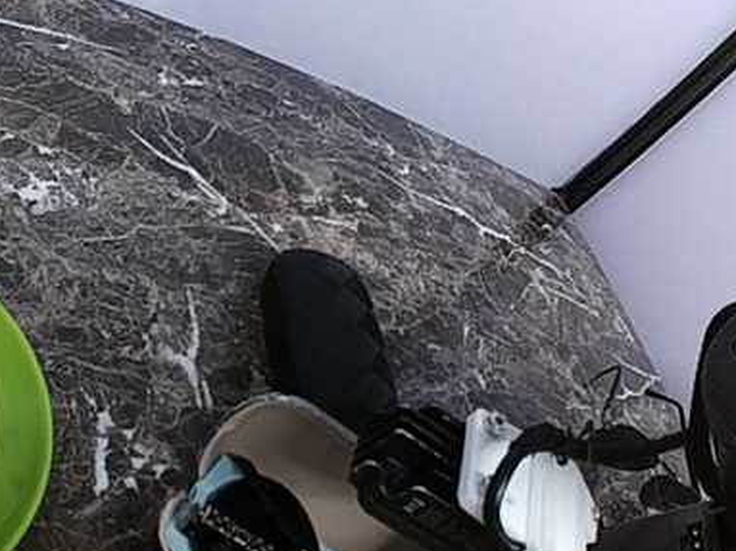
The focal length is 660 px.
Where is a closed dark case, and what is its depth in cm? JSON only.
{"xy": [331, 331], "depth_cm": 33.9}
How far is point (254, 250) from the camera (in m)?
0.402
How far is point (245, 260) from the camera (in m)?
0.389
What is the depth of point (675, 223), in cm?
78.0
